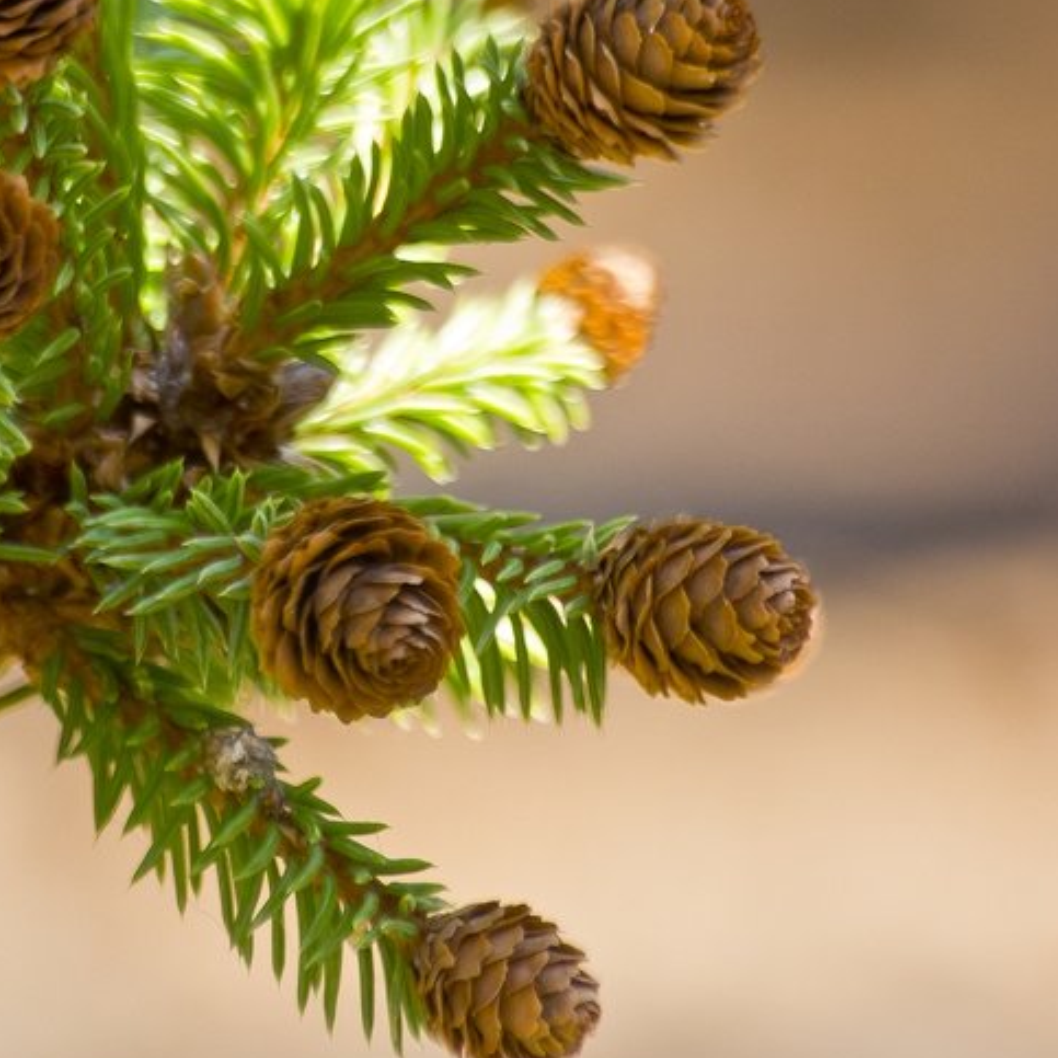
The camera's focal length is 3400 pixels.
### Report the point-to-point distance between the spruce branch seen at (239, 835) and the point at (115, 364). [cm] Digits only.
4.8

### distance from camera to the spruce branch seen at (239, 835) (cm)? Digits only.
30.5

### how far behind the point at (7, 130), depth-wise, is the point at (485, 375) (cm)? Digits only.
5.0

### What's the distance to the point at (706, 583) from the camera position (cm)? Digits only.
28.7

### The point at (485, 375) to the point at (7, 130), how far (cm)? Digits only.
7.1

